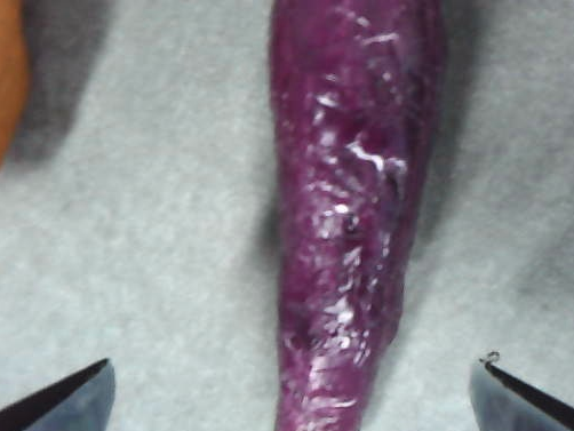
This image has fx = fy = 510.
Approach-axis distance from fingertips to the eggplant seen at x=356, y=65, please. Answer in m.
Approximately 0.014 meters
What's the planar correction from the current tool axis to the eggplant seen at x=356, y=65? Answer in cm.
Right by 1.4 centimeters, up by 7.4 centimeters
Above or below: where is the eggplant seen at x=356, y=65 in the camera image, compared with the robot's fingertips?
Above
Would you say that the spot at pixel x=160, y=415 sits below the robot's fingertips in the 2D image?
Yes
